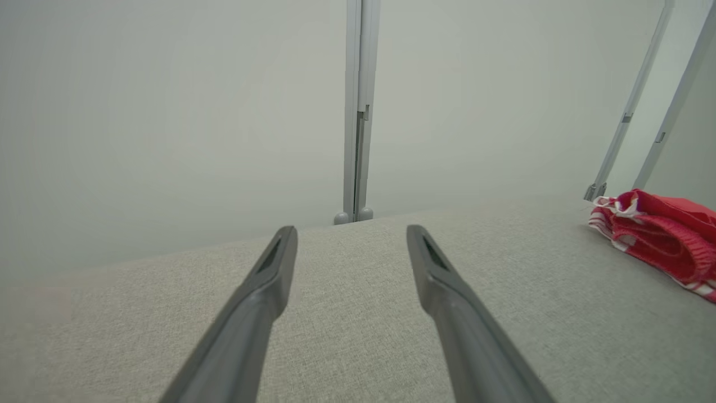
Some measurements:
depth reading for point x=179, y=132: 52 centimetres.
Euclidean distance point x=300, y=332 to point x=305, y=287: 6 centimetres.
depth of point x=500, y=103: 78 centimetres.
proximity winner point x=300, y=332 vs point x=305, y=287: Point x=300, y=332.
